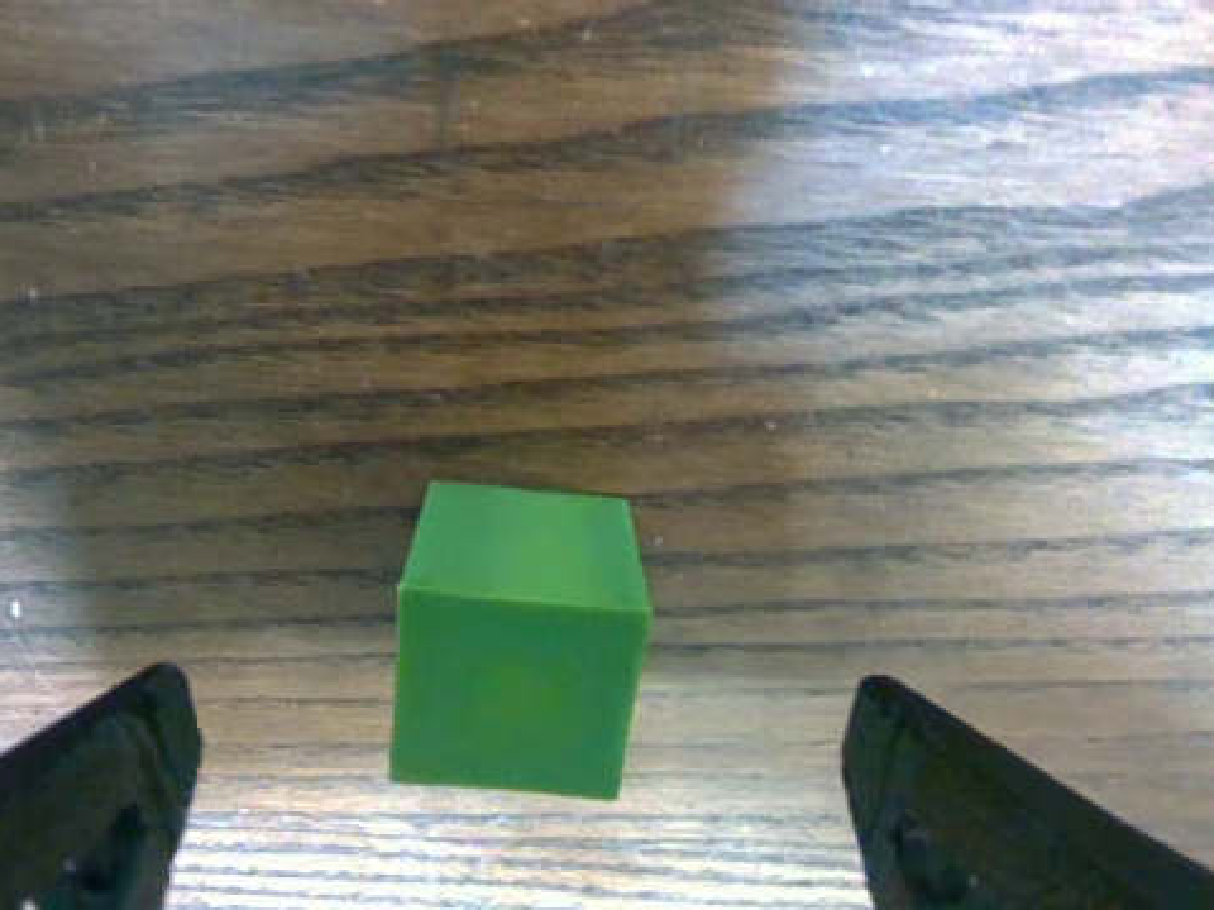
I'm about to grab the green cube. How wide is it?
about 2.5cm

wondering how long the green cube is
about 3.5cm

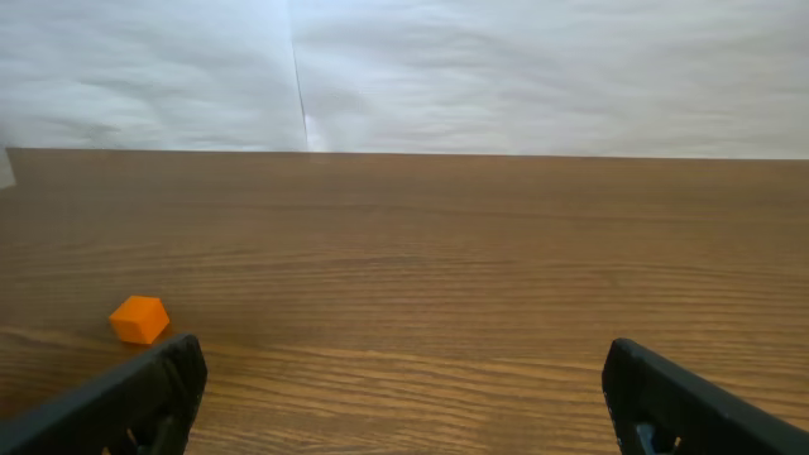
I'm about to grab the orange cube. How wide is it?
about 4.4cm

